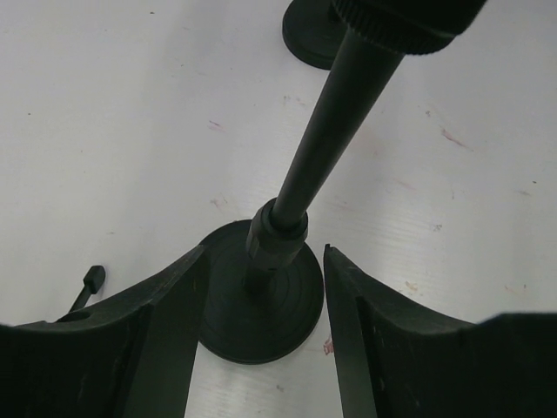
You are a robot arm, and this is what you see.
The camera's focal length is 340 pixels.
Input: How far away does the spot at pixel (x=202, y=395) sit from the point where this was shot?
Options: 9.6 inches | 19.2 inches | 4.8 inches
Output: 9.6 inches
Input: Please identify which of the spot at pixel (x=356, y=324) and the spot at pixel (x=18, y=246) is nearest the camera.
Options: the spot at pixel (x=18, y=246) | the spot at pixel (x=356, y=324)
Output: the spot at pixel (x=356, y=324)
Input: Who's farther from the camera here, the spot at pixel (x=532, y=146) or the spot at pixel (x=278, y=368)?
Options: the spot at pixel (x=278, y=368) | the spot at pixel (x=532, y=146)
Output: the spot at pixel (x=532, y=146)
Input: Report the point-to-point distance between the spot at pixel (x=18, y=246) and the spot at pixel (x=532, y=146).
Options: 9.2 inches | 19.0 inches
Output: 19.0 inches
Input: Estimate how far from the lens the spot at pixel (x=12, y=258) is.
Options: 23.4 inches | 11.0 inches
Output: 11.0 inches
